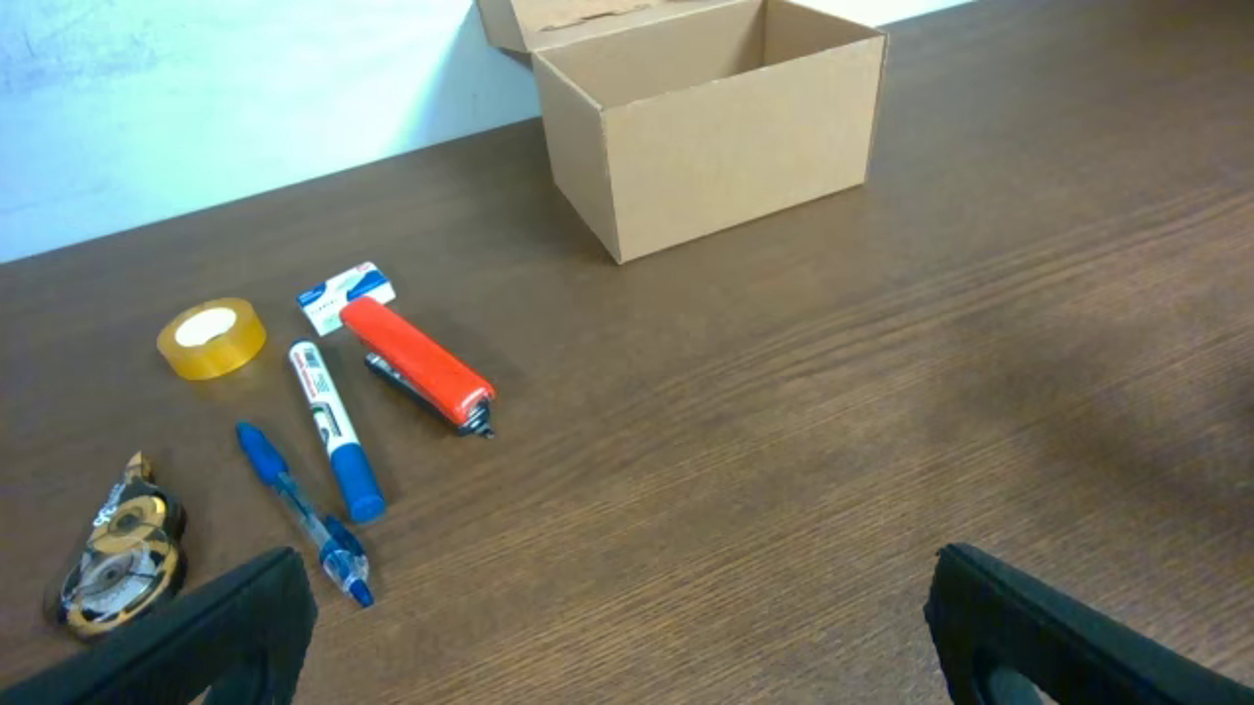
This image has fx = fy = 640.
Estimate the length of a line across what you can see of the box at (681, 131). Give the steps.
Real span ≈ 22.0 cm
Edge pixels: (545, 131), (872, 131)
Apparent span = 872 - 545 = 327 px
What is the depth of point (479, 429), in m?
0.314
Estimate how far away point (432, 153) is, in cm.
57.0
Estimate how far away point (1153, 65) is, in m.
0.548
